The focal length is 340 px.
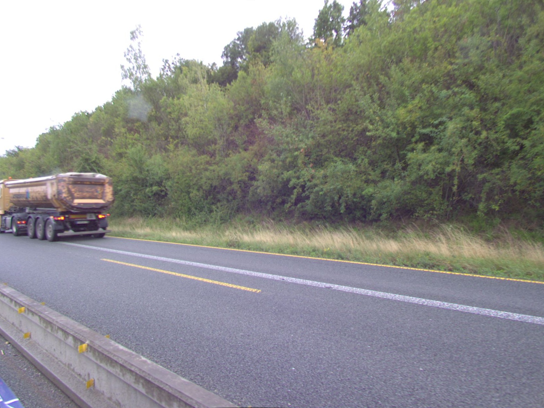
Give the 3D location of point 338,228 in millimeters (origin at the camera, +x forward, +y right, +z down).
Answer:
(13356, 2557, 919)

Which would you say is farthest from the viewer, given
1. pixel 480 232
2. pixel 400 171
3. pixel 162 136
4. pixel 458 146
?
pixel 162 136

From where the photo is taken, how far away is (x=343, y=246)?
998 centimetres

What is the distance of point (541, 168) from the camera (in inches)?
360

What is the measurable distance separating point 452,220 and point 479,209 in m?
0.93

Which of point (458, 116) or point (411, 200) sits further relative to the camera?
point (411, 200)

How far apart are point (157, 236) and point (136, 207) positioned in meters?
7.64

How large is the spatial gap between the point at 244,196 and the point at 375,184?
734cm

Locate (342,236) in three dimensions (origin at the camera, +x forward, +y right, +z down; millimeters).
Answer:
(11022, 2247, 1013)

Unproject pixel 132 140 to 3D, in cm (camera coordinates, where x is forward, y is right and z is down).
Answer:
(3062, -1292, -566)

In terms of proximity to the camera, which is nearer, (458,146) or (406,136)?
(458,146)

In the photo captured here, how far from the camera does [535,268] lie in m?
7.05

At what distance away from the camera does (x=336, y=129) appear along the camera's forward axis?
45.6ft

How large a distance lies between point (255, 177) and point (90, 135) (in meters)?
32.9

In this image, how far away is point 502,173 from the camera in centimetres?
1167

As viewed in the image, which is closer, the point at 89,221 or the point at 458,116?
the point at 458,116

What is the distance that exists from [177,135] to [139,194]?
7403 millimetres

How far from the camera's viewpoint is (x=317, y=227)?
14.0m

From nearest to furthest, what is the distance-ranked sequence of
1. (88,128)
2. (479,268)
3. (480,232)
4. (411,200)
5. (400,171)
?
(479,268), (480,232), (411,200), (400,171), (88,128)

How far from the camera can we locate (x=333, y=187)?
477 inches

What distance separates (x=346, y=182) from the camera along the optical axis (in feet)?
42.0

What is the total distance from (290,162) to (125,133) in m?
23.4

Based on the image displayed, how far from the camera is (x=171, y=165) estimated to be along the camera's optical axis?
69.2 ft
